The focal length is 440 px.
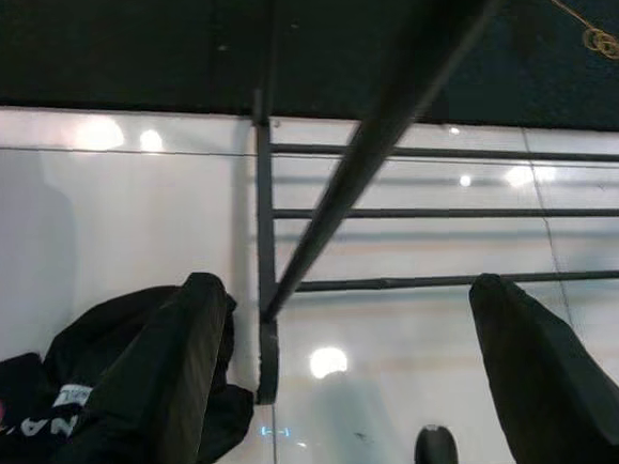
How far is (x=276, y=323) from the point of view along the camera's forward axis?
0.525 meters

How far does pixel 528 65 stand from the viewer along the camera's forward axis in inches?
34.34

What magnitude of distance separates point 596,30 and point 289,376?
0.967 metres

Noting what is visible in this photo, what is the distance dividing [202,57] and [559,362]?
0.788 metres

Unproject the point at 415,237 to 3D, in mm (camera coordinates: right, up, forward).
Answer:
(177, -10, 719)

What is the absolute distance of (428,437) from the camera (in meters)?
0.614

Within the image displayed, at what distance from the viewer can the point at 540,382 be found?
7.3cm

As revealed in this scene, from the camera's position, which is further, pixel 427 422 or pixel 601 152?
pixel 601 152

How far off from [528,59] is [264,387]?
0.819m

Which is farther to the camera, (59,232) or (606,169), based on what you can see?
(606,169)

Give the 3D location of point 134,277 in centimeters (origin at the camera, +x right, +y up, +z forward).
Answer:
(-25.1, -6.5, 62.0)

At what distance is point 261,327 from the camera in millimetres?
518

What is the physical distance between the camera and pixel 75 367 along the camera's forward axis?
0.530 metres

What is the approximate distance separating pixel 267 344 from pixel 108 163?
15.42 inches

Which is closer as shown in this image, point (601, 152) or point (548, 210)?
point (548, 210)

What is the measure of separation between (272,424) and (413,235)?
36.7 cm

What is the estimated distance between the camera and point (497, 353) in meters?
0.091

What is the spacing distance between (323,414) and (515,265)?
16.25 inches

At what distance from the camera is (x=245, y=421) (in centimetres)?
56.3

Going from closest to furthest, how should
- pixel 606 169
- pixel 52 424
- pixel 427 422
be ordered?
pixel 52 424 < pixel 427 422 < pixel 606 169

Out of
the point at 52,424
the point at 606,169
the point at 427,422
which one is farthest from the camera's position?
the point at 606,169

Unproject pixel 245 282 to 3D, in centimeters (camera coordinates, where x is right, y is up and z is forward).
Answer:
(-9.5, -7.6, 64.5)

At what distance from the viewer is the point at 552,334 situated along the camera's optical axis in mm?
77
